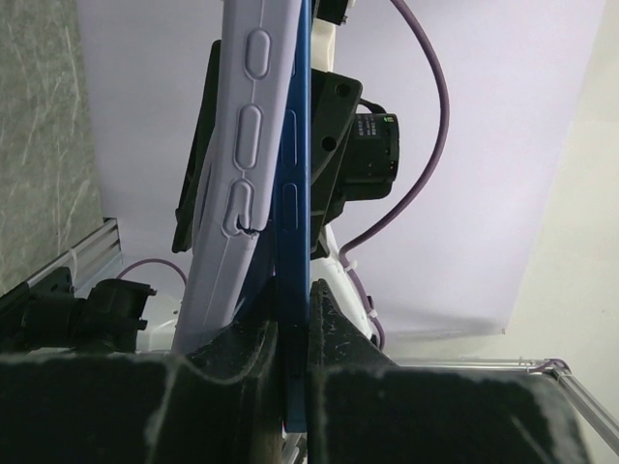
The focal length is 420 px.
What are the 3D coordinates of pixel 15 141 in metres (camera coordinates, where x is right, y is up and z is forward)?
(-0.349, 0.108, 0.501)

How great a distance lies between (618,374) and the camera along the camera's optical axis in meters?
1.099

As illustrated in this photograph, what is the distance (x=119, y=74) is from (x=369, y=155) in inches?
21.87

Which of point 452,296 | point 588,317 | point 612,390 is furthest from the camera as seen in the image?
point 612,390

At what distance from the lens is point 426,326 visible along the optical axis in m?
0.961

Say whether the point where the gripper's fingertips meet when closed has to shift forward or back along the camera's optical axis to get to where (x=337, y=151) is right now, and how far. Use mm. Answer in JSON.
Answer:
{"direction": "forward", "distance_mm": 94}

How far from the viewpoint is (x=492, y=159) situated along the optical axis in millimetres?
811

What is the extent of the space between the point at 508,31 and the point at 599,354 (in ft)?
2.831

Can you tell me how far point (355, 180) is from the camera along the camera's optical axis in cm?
33.5

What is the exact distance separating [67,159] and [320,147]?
535 mm

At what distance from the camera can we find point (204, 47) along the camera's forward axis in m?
0.683

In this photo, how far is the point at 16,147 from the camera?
50.3 centimetres

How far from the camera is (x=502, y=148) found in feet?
2.639

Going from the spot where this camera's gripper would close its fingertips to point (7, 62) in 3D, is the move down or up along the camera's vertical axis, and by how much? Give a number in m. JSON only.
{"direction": "up", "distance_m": 0.213}

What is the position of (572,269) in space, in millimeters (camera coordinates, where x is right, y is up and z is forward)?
(614, -87, 954)

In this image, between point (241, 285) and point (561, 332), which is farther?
point (561, 332)

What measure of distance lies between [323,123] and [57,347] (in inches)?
18.03

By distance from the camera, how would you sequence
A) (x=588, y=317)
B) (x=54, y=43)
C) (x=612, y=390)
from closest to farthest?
1. (x=54, y=43)
2. (x=588, y=317)
3. (x=612, y=390)

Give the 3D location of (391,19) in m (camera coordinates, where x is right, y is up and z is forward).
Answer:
(0.135, 0.349, 0.683)

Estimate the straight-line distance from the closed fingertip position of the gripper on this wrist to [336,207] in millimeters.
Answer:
212

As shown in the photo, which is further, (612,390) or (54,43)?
(612,390)

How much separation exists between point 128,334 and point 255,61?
0.481 metres

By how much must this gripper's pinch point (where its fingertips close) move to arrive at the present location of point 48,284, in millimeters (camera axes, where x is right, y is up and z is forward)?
(-348, -53, 415)

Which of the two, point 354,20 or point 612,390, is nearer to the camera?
point 354,20

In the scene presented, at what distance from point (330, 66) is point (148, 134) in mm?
557

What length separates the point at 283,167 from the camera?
0.315 ft

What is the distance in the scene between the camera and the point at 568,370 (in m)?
0.864
